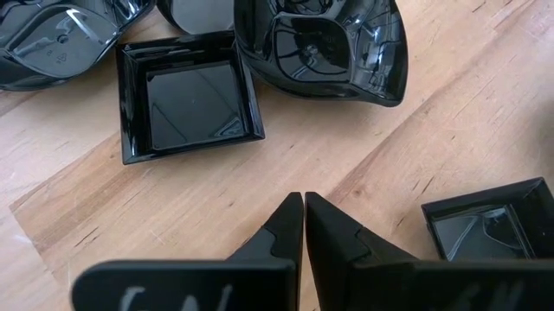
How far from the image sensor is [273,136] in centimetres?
14.5

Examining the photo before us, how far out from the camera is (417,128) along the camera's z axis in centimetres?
15.2

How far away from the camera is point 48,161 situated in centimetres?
13.4

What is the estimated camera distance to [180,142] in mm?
138

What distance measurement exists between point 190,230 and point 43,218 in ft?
0.219

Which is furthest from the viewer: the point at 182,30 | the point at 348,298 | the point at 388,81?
the point at 182,30

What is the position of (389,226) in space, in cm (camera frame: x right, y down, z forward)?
(5.3, 3.3, 13.5)

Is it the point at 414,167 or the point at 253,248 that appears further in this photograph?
the point at 414,167

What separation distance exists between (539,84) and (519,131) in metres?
0.037

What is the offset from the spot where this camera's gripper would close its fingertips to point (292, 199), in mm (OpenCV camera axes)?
(-6, -5, -12)

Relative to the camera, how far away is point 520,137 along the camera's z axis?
15.3 cm

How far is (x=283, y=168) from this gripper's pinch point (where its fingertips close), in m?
0.035

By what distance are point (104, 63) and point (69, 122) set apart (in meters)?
0.037

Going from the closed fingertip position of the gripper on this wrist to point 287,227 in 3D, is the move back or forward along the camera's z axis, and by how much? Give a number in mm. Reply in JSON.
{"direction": "back", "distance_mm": 35}

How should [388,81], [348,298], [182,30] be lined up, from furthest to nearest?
[182,30] → [388,81] → [348,298]

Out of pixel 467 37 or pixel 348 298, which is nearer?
pixel 348 298

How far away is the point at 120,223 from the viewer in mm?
128

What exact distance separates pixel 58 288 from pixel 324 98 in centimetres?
14.5

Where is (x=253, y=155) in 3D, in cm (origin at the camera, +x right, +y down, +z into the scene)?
(-1.3, -0.1, 14.1)

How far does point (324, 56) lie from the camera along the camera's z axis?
158 millimetres

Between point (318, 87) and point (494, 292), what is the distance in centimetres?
12.1

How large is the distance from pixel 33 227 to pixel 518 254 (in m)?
0.224

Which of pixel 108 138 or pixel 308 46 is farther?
pixel 308 46

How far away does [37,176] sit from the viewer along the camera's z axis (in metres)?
0.131

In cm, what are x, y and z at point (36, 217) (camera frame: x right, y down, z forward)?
(-11.0, 2.7, 12.6)

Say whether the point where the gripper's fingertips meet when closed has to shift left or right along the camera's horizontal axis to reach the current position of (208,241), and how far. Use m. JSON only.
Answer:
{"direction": "left", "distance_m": 0.043}

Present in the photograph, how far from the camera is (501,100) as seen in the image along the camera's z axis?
0.525 ft
